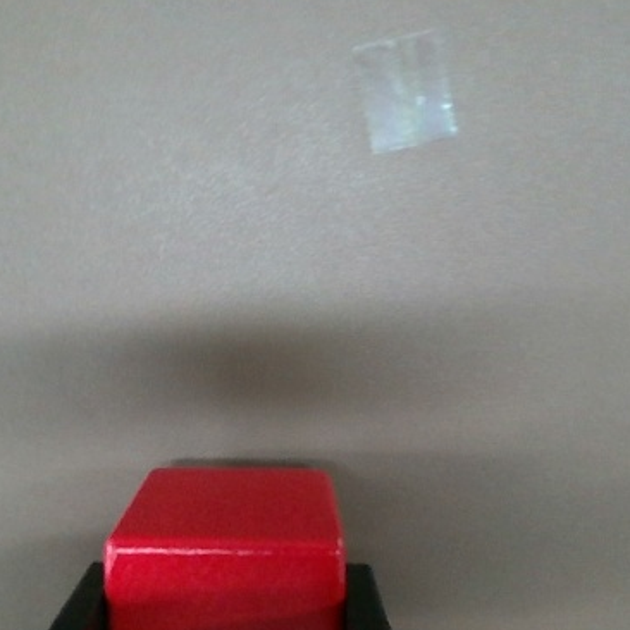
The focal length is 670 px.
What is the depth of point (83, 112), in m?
0.180
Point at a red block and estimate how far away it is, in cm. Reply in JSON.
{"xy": [224, 558], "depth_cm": 13.2}
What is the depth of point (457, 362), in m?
0.188
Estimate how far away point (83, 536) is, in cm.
19.5
